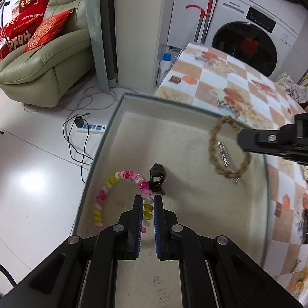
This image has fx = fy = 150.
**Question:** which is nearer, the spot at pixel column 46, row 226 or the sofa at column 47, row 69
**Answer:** The sofa at column 47, row 69

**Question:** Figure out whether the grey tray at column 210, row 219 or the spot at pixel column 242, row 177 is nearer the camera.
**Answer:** The grey tray at column 210, row 219

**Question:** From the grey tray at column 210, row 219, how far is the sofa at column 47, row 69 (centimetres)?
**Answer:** 82.7 cm

